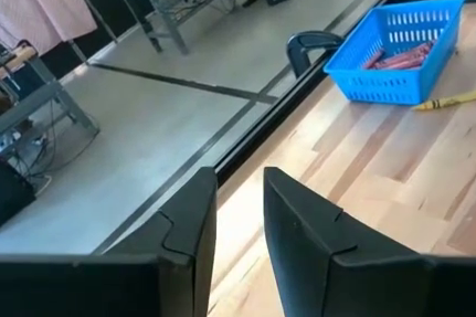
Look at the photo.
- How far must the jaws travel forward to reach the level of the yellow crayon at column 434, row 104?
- 270 millimetres
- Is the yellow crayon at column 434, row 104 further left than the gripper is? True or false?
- false
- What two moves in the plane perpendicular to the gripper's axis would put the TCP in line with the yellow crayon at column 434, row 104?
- right: 231 millimetres, down: 56 millimetres
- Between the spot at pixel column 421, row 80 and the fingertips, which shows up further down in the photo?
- the fingertips
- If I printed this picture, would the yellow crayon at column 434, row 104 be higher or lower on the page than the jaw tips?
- higher
